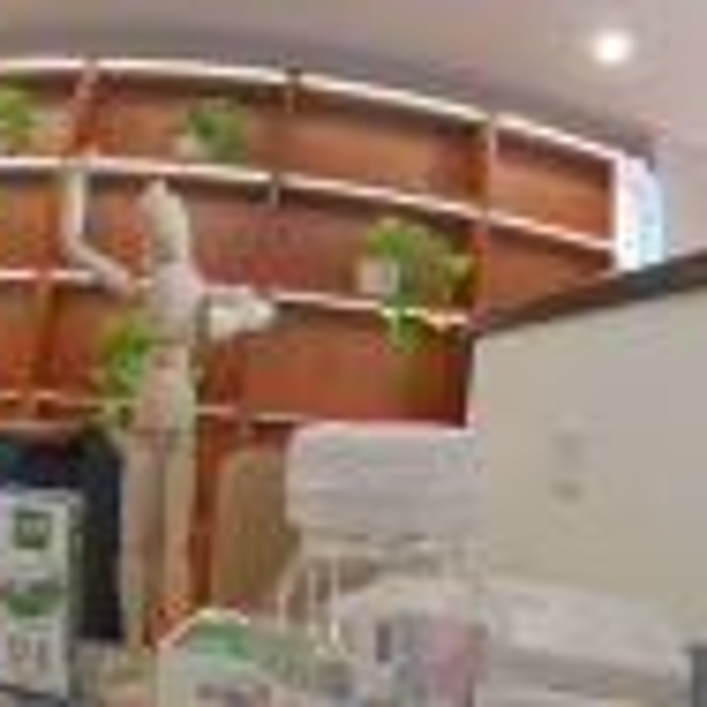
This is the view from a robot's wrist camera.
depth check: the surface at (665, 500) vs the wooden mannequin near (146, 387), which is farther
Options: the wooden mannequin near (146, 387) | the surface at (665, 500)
the surface at (665, 500)
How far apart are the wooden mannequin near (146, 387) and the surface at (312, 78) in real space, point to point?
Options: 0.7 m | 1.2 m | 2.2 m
2.2 m
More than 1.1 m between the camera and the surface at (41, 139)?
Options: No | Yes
Yes
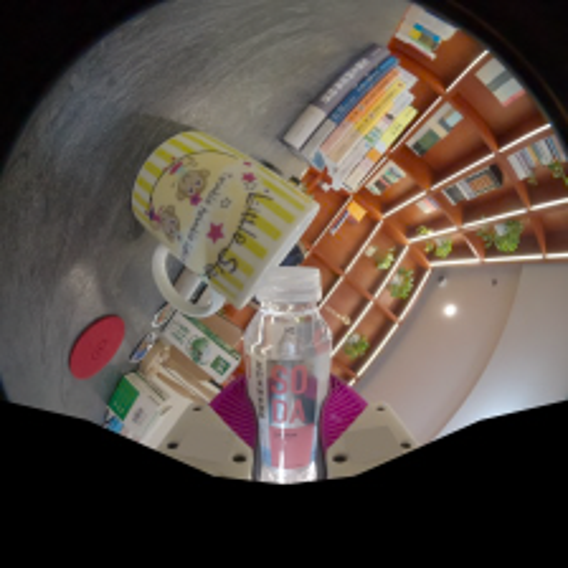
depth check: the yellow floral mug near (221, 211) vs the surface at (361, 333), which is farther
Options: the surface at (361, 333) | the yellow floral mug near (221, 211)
the surface at (361, 333)
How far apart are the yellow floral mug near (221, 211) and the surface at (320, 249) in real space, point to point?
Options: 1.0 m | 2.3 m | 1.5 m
2.3 m
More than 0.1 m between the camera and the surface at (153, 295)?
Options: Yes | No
Yes
